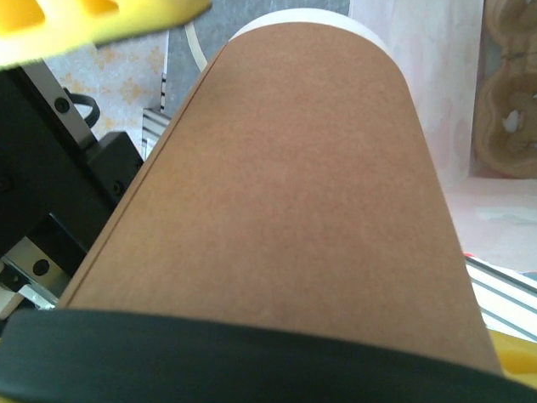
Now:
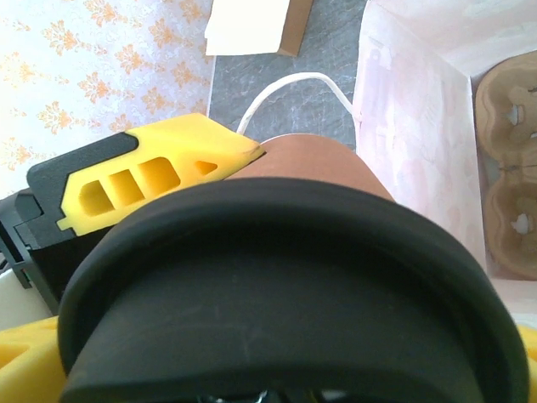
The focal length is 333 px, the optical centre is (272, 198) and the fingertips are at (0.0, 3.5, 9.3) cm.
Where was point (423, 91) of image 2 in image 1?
out of view
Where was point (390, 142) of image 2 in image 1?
[390, 5]
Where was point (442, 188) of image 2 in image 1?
[438, 73]
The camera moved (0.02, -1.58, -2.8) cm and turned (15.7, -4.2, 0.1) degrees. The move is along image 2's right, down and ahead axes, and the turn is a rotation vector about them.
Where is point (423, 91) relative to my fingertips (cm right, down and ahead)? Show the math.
In image 1: out of view, so can't triangulate
Depth ≈ 27.1 cm
Right of the camera = (x - centre x) * depth / focal length = (423 - 272) * 27.1 / 333 = 12.3 cm
Down from the camera = (y - centre y) * depth / focal length = (91 - 198) * 27.1 / 333 = -8.7 cm
From the fingertips = (right, down, depth) - fingertips = (12.3, -8.7, 27.1) - (0.0, 3.5, 9.3) = (12.3, -12.2, 17.8) cm
Between the fingers? no
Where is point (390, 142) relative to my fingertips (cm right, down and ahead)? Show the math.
In image 1: (390, 5)
Lens distortion: small
With the camera's turn undone = (390, 5) rotated by (-15.7, 4.2, -0.1) degrees = (403, 109)
Parallax in y = 109 - 142 = -33 px
Pixels from centre = 109 - 198 = -89 px
Depth = (focal length * move down - pixels from centre * move ahead) / parallax = (333 * (-1.58) - (-89) * (-2.8)) / (-33) = (-526.14 - 249.2) / (-33) = -775.34 / (-33) = 23.5 cm
Right of the camera = (x - centre x) * depth / focal length = (390 - 272) * 23.5 / 333 = 8.3 cm
Down from the camera = (y - centre y) * depth / focal length = (142 - 198) * 23.5 / 333 = -4.0 cm
From the fingertips = (right, down, depth) - fingertips = (8.3, -4.0, 23.5) - (0.0, 3.5, 9.3) = (8.3, -7.5, 14.2) cm
Between the fingers? no
